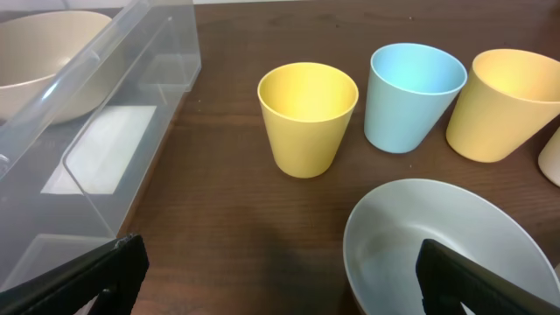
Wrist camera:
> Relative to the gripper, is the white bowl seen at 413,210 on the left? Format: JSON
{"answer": false}
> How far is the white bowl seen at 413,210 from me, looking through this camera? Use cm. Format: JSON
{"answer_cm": 21.7}
